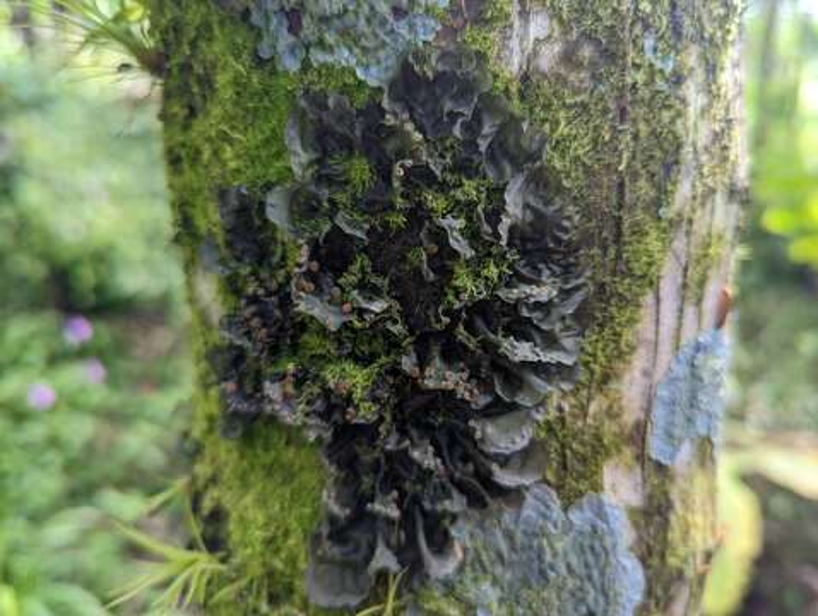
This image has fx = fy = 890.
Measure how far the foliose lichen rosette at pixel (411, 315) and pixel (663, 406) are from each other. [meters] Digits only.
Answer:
0.060
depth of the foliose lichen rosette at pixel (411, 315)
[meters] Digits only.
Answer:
0.176
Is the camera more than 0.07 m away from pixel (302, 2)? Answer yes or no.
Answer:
yes
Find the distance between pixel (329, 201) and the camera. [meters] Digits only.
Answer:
0.174
